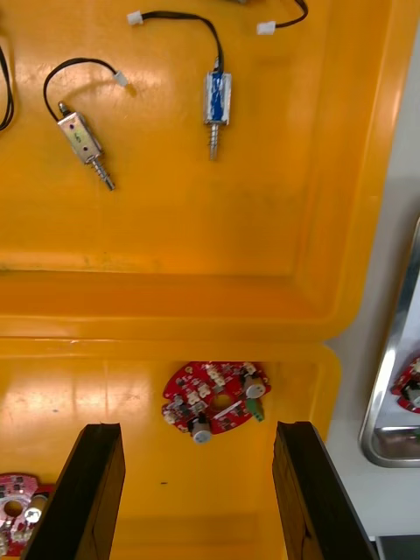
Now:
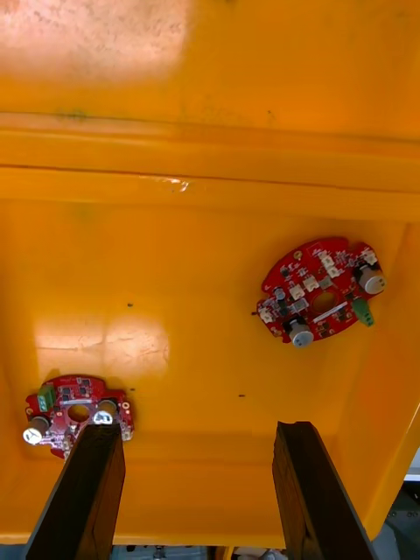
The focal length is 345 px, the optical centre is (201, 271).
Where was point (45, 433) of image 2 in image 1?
out of view
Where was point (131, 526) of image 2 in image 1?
out of view
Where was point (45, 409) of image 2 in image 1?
out of view
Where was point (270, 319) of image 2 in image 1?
[173, 421]
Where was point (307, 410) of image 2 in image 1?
[225, 492]
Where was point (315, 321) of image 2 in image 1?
[216, 418]
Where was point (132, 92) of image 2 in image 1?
[45, 252]
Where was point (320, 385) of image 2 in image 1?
[233, 469]
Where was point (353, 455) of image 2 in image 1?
[266, 534]
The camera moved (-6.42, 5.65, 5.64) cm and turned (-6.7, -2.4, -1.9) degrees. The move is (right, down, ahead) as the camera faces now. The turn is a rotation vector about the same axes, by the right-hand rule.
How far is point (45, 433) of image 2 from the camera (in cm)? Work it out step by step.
Same point in image 1: out of view, so can't triangulate
Estimated depth ~ 29.2 cm
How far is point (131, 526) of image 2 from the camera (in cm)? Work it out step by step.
Same point in image 1: out of view, so can't triangulate
Estimated depth ~ 28.9 cm
